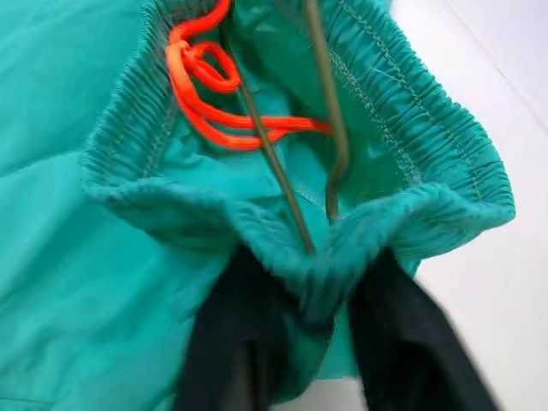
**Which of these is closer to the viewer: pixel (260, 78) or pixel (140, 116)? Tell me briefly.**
Pixel (140, 116), it seems.

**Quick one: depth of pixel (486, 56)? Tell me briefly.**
28.8 cm, roughly.

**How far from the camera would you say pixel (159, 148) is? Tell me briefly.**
Somewhere near 10.7 cm.

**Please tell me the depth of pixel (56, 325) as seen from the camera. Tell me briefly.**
About 11.5 cm.

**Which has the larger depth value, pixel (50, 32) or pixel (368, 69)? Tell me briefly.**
Pixel (50, 32) is deeper.

